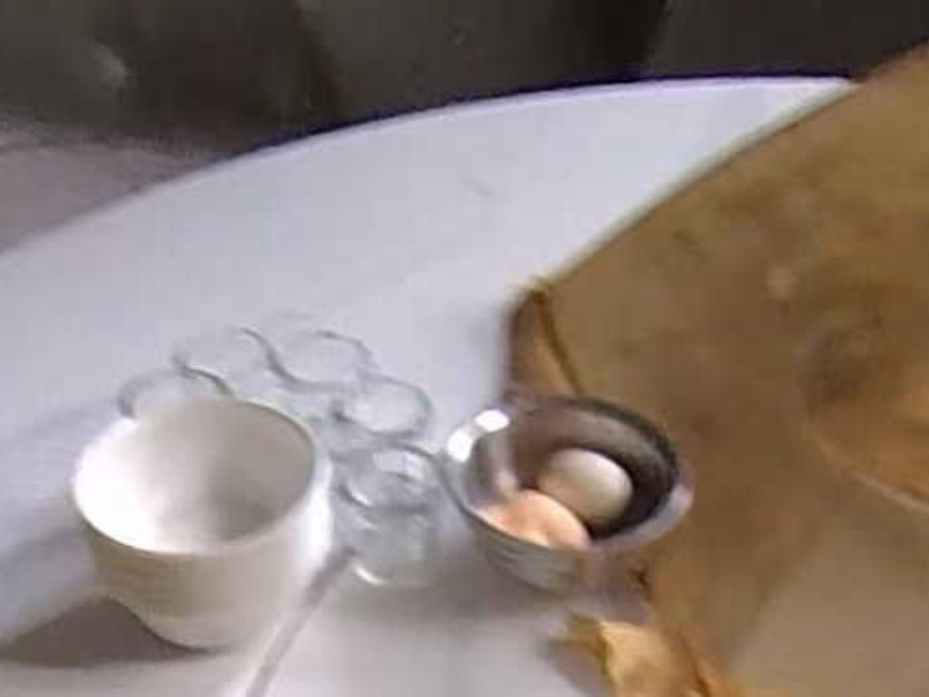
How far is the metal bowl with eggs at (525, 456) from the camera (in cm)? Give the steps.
Opposite edges: (445, 484), (694, 484)
Physical size ≈ 14.1 cm
Size in pixels = 694 − 445 = 249 px
Focal length ≈ 1220 px
Depth = focal length × physical size ÷ size in pixels = 1220 × 14.1 ÷ 249 = 69.1 cm
